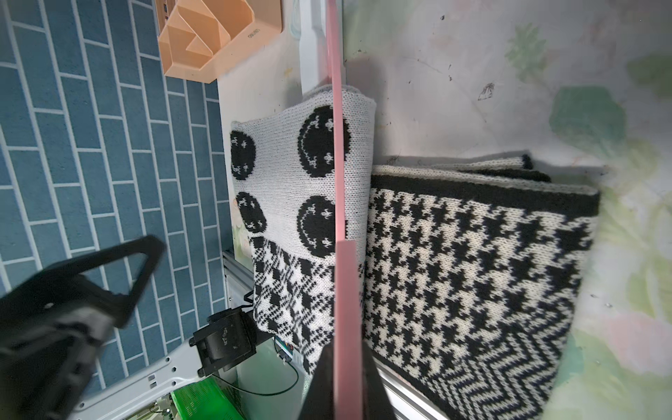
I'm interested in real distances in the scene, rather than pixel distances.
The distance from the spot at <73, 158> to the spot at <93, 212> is 102 millimetres.
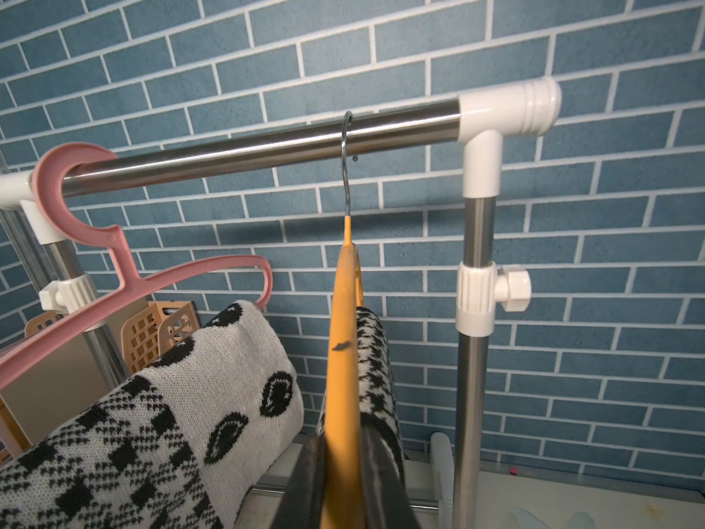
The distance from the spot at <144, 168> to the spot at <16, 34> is 495 millimetres.
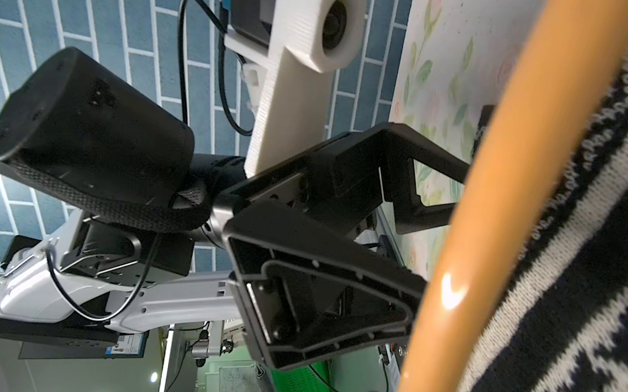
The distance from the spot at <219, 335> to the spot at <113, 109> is 847 millimetres.
